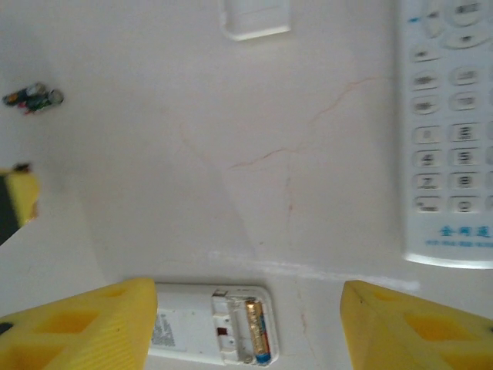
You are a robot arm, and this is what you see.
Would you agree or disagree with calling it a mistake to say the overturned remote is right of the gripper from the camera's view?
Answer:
agree
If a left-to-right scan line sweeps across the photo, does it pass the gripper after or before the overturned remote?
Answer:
after
